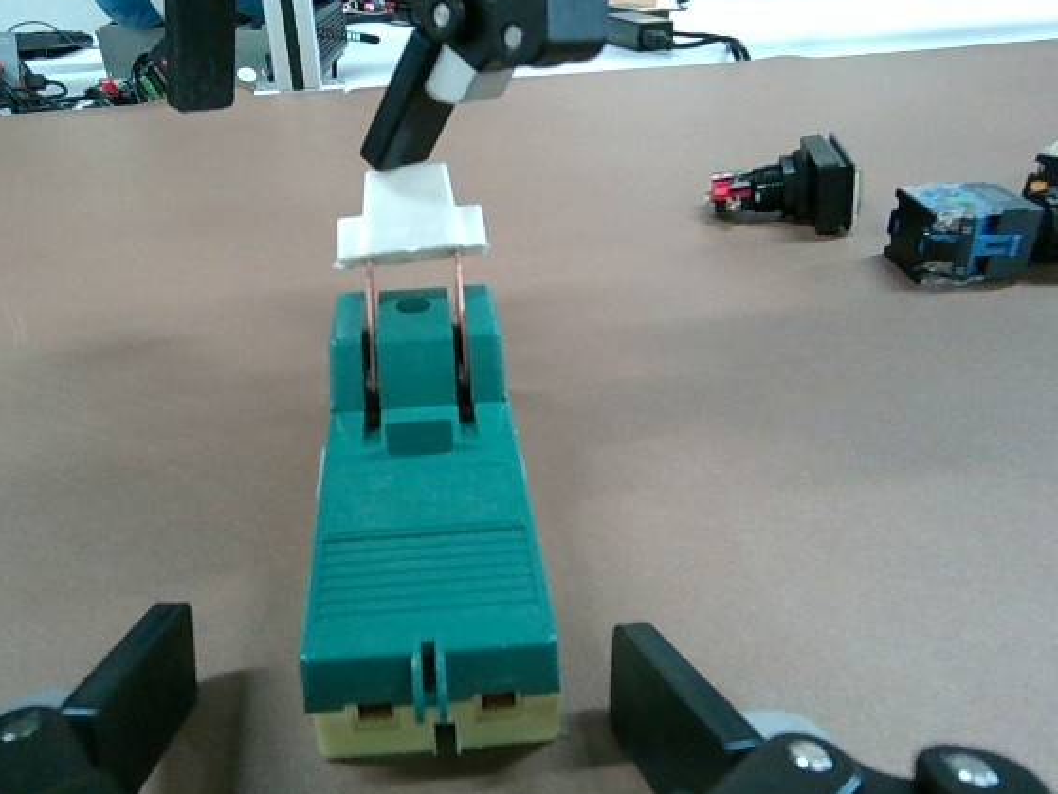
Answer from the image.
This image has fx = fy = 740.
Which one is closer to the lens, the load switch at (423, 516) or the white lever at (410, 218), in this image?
load switch
